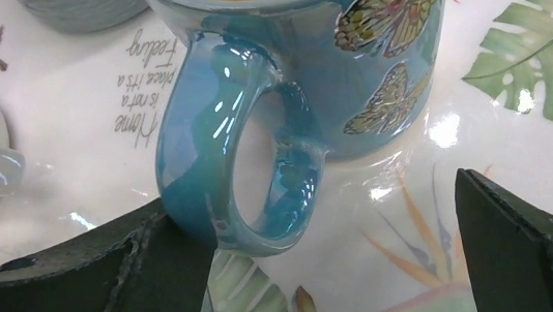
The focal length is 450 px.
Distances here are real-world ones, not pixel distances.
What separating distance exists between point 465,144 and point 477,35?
5.3 cm

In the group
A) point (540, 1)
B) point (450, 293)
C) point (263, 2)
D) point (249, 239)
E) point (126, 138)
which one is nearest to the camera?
point (263, 2)

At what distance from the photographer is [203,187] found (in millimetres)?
93

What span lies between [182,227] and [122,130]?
0.14 m

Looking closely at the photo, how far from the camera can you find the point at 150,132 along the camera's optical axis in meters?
0.22

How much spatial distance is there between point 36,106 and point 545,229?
241 mm

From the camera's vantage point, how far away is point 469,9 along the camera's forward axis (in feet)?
0.64

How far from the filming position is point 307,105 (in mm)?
128

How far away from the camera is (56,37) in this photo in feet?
0.84

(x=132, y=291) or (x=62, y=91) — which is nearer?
(x=132, y=291)

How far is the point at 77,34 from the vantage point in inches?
9.92

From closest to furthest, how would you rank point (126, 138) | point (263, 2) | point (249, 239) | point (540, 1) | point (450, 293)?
1. point (263, 2)
2. point (249, 239)
3. point (450, 293)
4. point (540, 1)
5. point (126, 138)

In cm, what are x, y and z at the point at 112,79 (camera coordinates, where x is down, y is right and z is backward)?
(-3.9, -8.2, -23.7)

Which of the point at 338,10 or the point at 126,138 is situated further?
the point at 126,138

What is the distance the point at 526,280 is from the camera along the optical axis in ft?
0.29

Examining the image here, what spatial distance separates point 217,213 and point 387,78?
0.06 metres

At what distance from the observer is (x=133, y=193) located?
0.21 metres

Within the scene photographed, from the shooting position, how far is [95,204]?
218 mm

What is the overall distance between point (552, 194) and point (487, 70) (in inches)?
2.32

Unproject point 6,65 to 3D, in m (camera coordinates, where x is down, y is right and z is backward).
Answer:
(-0.050, -0.145, -0.260)

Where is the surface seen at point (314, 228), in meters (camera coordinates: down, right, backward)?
(0.030, 0.016, -0.186)

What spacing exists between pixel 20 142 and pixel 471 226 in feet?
0.72
